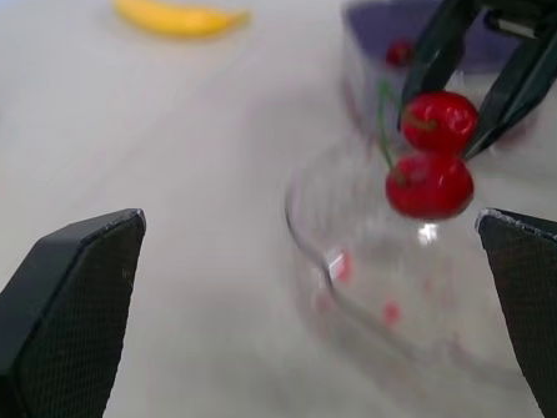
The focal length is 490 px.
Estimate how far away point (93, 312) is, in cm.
7.3
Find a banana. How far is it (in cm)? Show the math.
Location: (159, 16)
Opposite edges: (176, 37), (182, 5)
Apparent size = sqrt((182 - 176)^2 + (37 - 5)^2) = 33 px
Actual size: about 3.8 cm
Depth = focal length * actual size / apparent size = 490 * 3.8 / 33 = 56.4 cm
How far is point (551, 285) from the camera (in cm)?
7.7
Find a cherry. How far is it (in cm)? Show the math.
Location: (428, 185)
Opposite edges: (385, 186), (472, 186)
Apparent size = 472 - 385 = 87 px
Actual size: about 3.5 cm
Depth = focal length * actual size / apparent size = 490 * 3.5 / 87 = 19.7 cm
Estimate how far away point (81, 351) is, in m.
0.07
